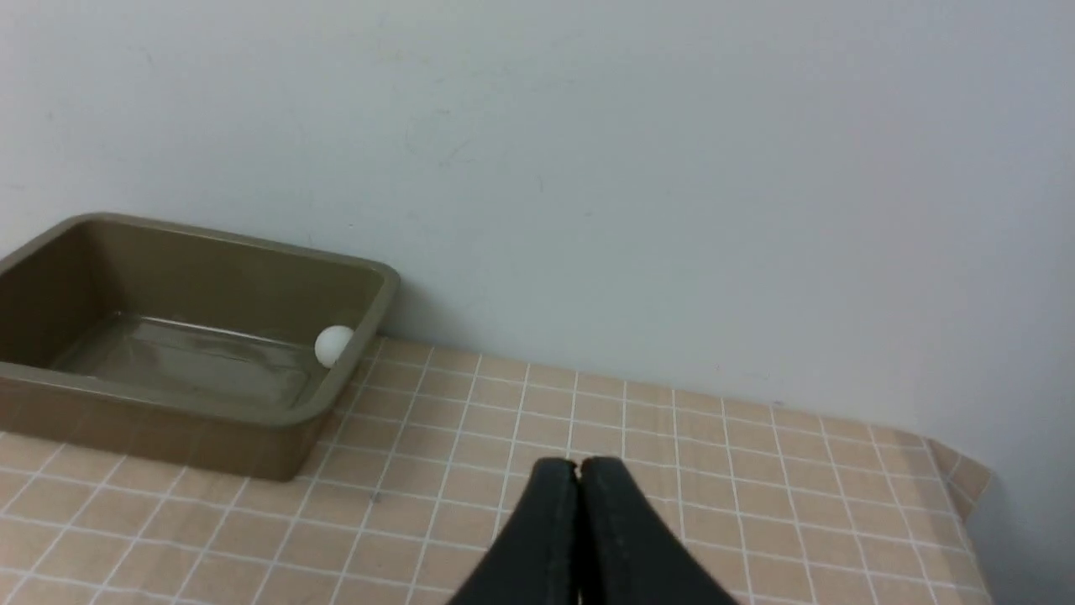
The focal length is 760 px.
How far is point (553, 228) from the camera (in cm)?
68.0
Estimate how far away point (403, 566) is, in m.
0.536
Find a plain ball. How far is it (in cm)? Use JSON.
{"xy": [330, 339], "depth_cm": 68.5}
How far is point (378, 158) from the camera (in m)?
0.664
